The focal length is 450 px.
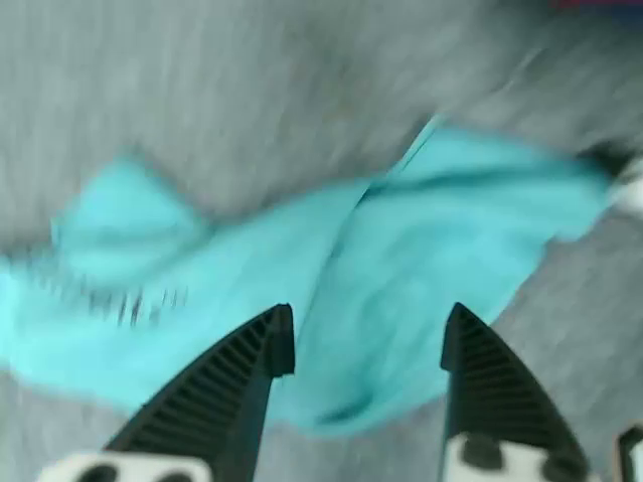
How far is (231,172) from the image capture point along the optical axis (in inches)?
10.32

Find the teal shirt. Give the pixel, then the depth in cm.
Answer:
(403,303), 26.0 cm

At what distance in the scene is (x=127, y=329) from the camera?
0.267 meters

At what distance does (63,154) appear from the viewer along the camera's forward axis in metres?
0.267

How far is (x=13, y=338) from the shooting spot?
0.885ft

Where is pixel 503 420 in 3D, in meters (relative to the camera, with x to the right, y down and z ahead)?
(0.034, 0.033, 0.085)

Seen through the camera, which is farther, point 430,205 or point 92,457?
point 430,205

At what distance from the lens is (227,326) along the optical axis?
26.4 cm

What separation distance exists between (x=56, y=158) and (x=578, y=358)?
321mm

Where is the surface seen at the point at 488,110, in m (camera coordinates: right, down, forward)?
(0.094, -0.073, 0.256)

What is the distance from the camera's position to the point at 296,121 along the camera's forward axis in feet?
0.854

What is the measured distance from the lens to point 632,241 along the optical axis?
0.833 ft

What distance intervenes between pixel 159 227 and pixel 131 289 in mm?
40

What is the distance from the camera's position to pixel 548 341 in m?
0.258

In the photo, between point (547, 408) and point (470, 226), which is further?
point (470, 226)

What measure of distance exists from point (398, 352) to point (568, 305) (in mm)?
98
